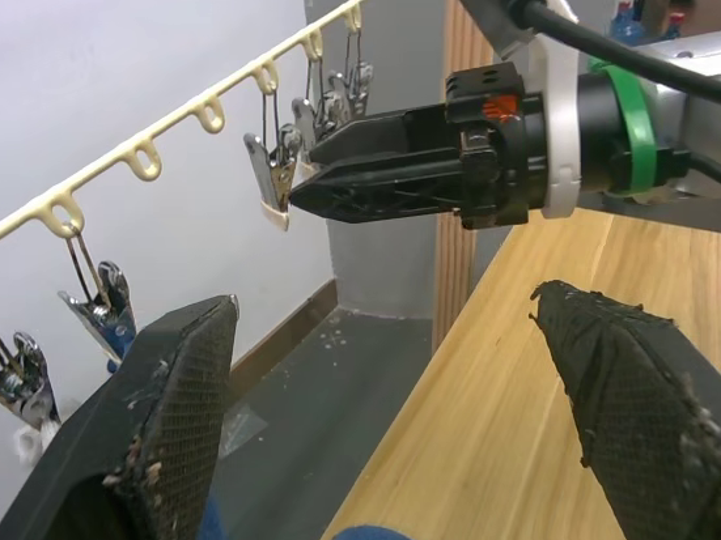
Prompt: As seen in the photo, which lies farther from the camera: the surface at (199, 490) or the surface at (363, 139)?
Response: The surface at (363, 139).

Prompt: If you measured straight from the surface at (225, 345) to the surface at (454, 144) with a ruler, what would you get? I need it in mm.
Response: 143 mm.

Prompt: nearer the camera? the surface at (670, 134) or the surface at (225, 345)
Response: The surface at (225, 345).

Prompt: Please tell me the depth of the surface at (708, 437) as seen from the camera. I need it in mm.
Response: 62 mm.

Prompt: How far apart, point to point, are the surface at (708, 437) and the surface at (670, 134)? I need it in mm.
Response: 159 mm.

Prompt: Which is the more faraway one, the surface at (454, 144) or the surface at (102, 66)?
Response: The surface at (102, 66).

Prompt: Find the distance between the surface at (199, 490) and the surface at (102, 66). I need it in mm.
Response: 772 mm.

